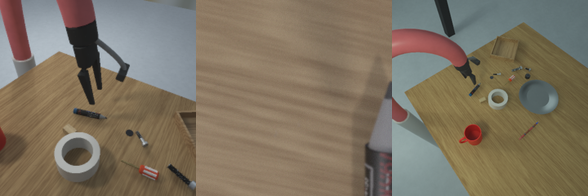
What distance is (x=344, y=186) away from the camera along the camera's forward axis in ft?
0.510

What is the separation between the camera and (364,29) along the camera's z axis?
146mm

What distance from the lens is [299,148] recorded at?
15.1 cm

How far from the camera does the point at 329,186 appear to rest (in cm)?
15.5

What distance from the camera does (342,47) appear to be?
0.481 feet
